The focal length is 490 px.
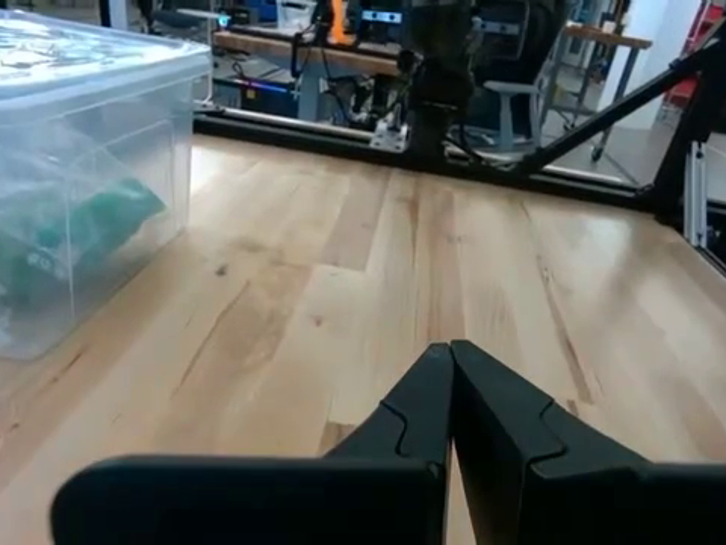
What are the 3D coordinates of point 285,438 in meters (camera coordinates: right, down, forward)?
(-0.041, 0.089, 0.266)

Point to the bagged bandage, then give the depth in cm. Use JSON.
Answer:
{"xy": [64, 227], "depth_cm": 30.9}

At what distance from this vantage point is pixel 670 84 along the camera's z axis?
614 millimetres

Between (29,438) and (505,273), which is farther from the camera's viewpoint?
(505,273)

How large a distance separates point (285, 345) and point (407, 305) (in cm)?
10.8

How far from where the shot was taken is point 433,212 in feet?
1.863

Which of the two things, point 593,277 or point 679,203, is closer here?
point 593,277

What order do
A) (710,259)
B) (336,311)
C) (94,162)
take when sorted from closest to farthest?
(94,162), (336,311), (710,259)

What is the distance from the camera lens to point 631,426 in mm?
301

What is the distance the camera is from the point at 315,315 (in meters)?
0.365

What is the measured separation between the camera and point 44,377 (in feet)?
0.936

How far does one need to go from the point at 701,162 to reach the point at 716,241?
5.65 inches

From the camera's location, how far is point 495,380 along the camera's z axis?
8.0 cm

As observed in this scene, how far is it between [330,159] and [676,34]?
12.050ft

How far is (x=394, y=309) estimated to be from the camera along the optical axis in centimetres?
38.4

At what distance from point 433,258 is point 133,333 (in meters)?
0.263

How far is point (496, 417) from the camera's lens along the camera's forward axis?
6.8cm

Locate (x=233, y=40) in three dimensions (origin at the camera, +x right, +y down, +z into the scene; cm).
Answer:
(-55.2, -99.7, 214.8)
